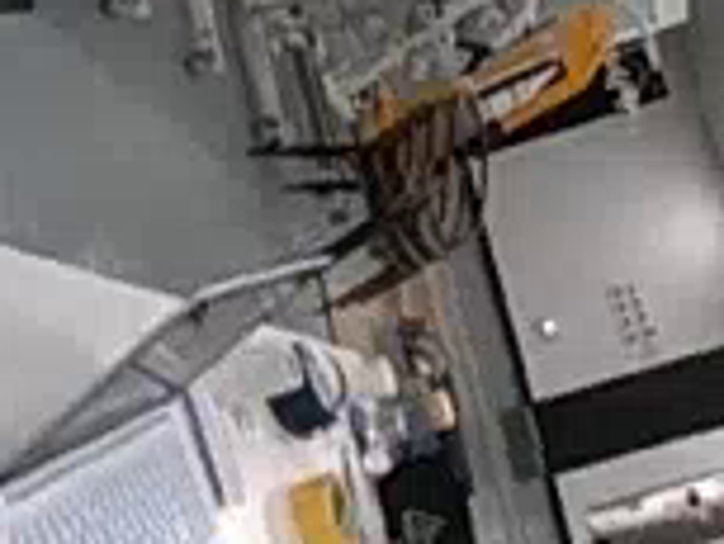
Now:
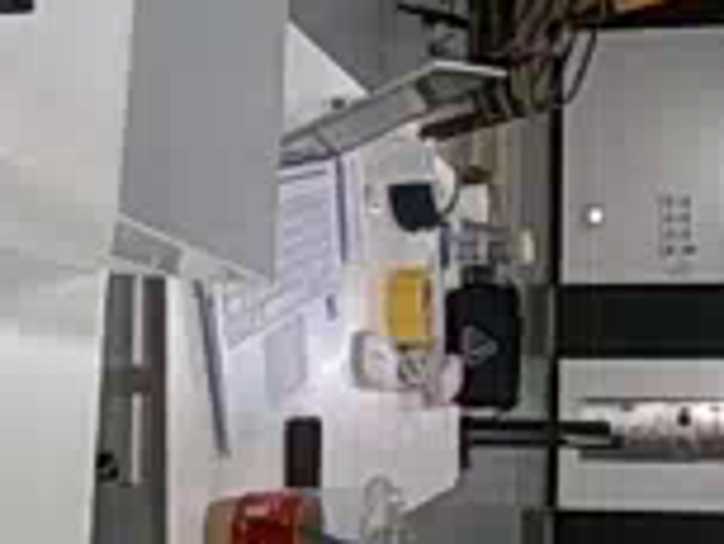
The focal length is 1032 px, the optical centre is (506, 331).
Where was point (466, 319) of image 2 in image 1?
[401, 503]
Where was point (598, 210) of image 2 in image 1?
[550, 320]
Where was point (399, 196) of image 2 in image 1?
[281, 404]
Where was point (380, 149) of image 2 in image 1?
[235, 365]
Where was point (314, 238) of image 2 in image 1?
[160, 503]
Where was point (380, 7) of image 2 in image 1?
[264, 196]
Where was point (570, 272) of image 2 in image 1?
[540, 387]
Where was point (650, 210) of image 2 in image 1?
[600, 306]
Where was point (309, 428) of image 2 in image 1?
out of view
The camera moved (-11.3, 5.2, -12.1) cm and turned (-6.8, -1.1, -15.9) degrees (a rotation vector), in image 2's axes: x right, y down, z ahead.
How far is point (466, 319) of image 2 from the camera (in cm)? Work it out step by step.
Match in image 1: (401, 503)
Lens distortion: small
Corrected for the turn = (401, 503) rotated by (6.8, 1.1, 15.9) degrees = (396, 348)
Disparity in x = 396 - 466 = -70 px
Pixels from centre = 396 - 506 = -110 px
Depth = (focal length * move right - pixels from centre * move ahead) / disparity = (1032 * (-11.3) - (-110) * (-12.1)) / (-70) = (-11661.6 - 1331) / (-70) = -12992.6 / (-70) = 185.6 cm
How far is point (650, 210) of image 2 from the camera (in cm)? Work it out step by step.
Match in image 1: (600, 306)
Lens distortion: small
Corrected for the turn = (600, 306) rotated by (6.8, 1.1, 15.9) degrees = (641, 214)
Disparity in x = 641 - 650 = -9 px, too small to triangulate
Depth ≈ 878.3 cm
